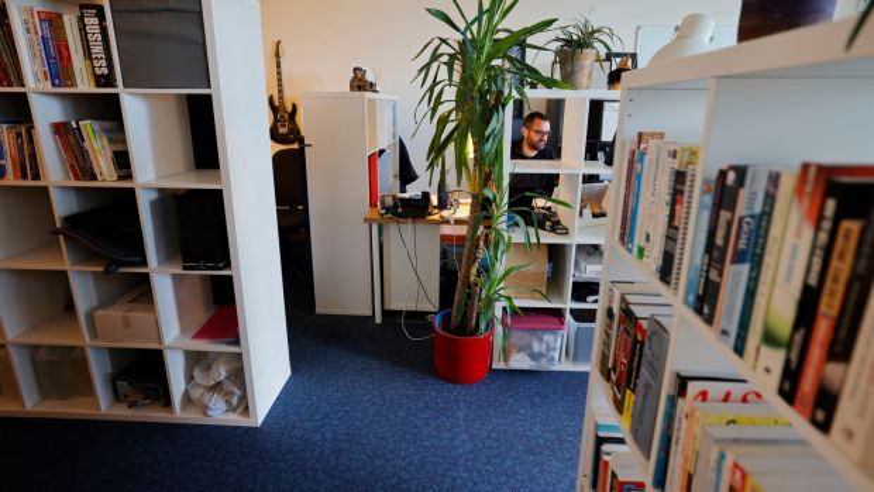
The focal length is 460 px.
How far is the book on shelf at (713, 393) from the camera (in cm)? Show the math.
Endpoints: (651, 485), (755, 389)
Physical size ≈ 25.0 cm
Size in pixels = √((755 − 651)² + (485 − 389)²) = 142 px
Distance from the camera = focal length × physical size / size in pixels = 460 × 25.0 / 142 = 81.0 cm
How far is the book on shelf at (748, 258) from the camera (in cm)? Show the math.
Endpoints: (764, 168), (729, 345)
Physical size ≈ 24.8 cm
Size in pixels = √((764 − 729)² + (345 − 168)²) = 180 px
Distance from the camera = focal length × physical size / size in pixels = 460 × 24.8 / 180 = 63.4 cm
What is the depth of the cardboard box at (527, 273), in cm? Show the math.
Endpoints: (523, 243), (523, 299)
Physical size ≈ 30.9 cm
Size in pixels = 299 − 243 = 56 px
Distance from the camera = focal length × physical size / size in pixels = 460 × 30.9 / 56 = 253.8 cm
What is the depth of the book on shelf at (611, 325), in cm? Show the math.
Endpoints: (660, 292), (600, 374)
Physical size ≈ 26.8 cm
Size in pixels = √((660 − 600)² + (374 − 292)²) = 102 px
Distance from the camera = focal length × physical size / size in pixels = 460 × 26.8 / 102 = 120.9 cm
